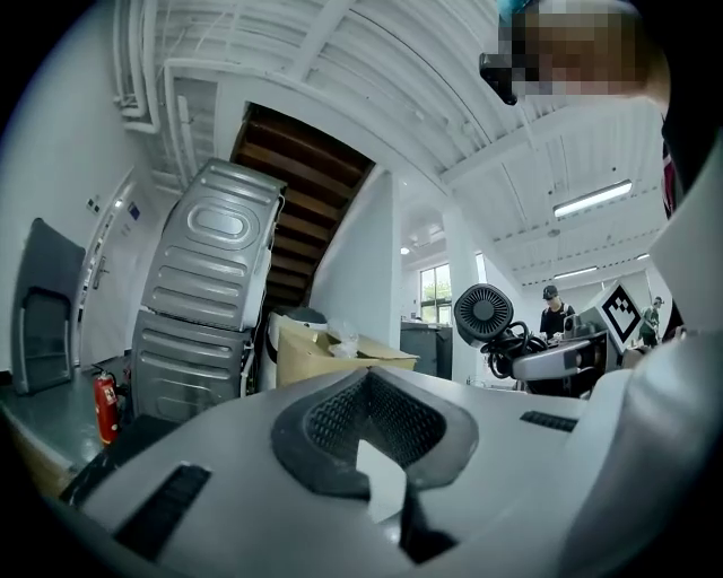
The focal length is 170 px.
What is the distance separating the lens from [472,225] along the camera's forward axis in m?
2.12

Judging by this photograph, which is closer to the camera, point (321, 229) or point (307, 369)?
point (307, 369)

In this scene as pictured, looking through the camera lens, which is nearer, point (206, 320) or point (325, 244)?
point (206, 320)

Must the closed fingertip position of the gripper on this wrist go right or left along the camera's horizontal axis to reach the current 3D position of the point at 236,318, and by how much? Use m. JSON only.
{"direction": "left", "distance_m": 0.566}

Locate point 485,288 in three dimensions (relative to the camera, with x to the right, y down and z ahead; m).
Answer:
(0.159, 0.002, 0.196)

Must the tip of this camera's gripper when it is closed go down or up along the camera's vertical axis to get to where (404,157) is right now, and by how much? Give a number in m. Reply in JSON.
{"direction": "up", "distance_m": 1.197}

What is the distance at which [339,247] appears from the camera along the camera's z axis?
205.9 centimetres

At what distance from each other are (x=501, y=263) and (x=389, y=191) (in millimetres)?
3184

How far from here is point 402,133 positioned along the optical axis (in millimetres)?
1250

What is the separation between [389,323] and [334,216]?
1355 millimetres

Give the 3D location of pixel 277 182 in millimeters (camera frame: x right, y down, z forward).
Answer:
(-493, -600, 826)

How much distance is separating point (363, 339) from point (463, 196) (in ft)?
7.18

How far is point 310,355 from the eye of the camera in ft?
1.82

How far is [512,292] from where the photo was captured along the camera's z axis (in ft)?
13.23

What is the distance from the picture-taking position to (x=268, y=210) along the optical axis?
0.79 meters

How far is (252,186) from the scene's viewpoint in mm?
742

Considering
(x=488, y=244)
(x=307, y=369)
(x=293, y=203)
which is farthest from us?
(x=488, y=244)

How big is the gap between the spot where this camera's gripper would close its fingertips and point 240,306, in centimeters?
78.3

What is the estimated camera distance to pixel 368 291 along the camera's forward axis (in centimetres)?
133.3

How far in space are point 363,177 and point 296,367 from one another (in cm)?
172.4

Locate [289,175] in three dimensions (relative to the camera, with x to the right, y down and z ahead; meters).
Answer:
(-0.700, -1.060, 1.378)

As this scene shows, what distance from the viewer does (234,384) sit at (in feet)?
1.89

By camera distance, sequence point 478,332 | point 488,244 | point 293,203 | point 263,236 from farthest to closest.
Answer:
point 488,244 → point 293,203 → point 263,236 → point 478,332

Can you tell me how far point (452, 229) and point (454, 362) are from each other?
1.44m

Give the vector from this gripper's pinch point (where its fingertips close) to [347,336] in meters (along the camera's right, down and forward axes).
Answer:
(-0.084, 0.184, 0.671)

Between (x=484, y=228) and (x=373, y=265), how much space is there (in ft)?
7.83

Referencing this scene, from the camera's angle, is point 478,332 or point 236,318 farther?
point 236,318
